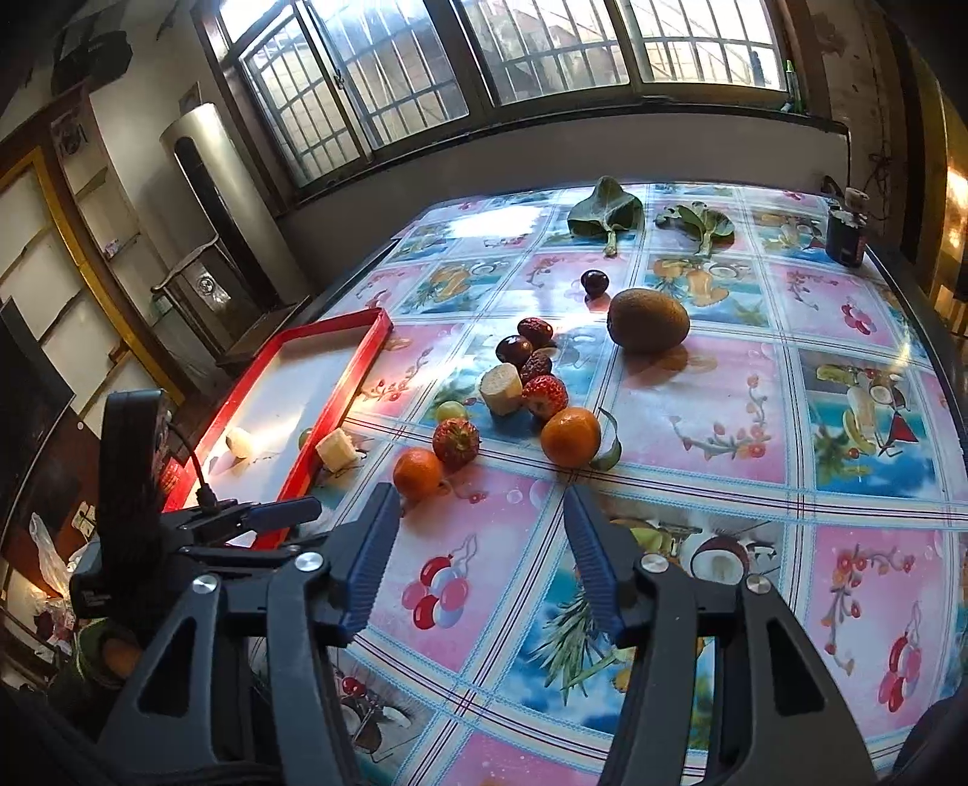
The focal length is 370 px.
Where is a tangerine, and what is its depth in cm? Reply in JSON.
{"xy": [418, 472], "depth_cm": 21.9}
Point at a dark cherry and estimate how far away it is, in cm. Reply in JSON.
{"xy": [593, 280], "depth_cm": 31.7}
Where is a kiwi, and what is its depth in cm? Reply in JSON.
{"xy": [649, 320], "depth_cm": 23.7}
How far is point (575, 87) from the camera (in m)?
1.009
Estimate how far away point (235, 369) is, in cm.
138.8
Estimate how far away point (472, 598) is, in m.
0.178
